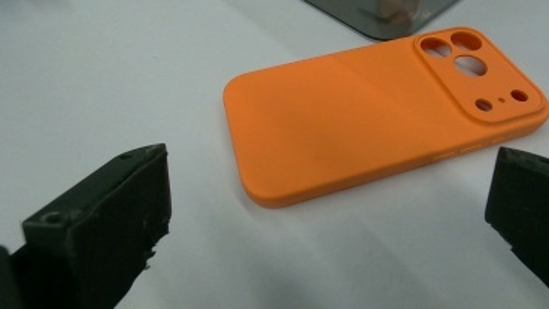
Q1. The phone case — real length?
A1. 15 centimetres

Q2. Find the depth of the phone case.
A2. 15 centimetres

